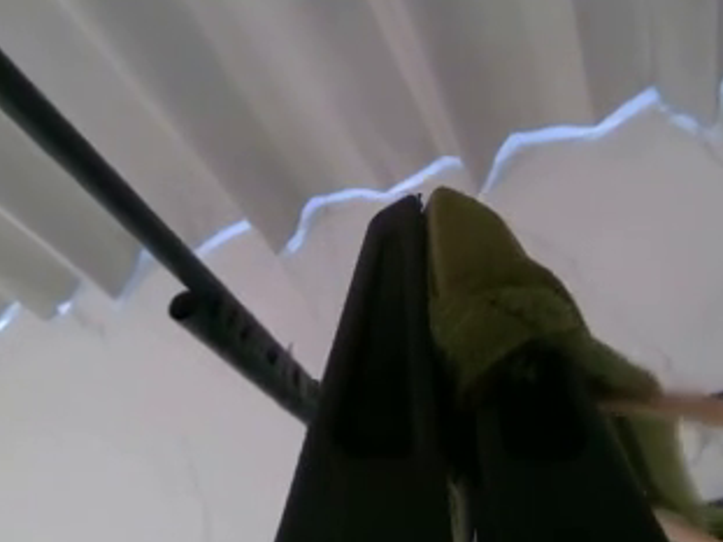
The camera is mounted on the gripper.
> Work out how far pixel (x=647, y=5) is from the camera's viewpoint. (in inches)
47.1 in.
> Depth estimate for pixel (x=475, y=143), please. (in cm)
134.7 cm.
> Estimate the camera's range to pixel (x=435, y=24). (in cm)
113.8 cm.
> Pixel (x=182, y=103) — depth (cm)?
119.8 cm.
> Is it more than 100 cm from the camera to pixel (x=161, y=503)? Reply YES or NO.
YES.
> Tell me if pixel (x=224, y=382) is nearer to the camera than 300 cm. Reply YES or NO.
YES.
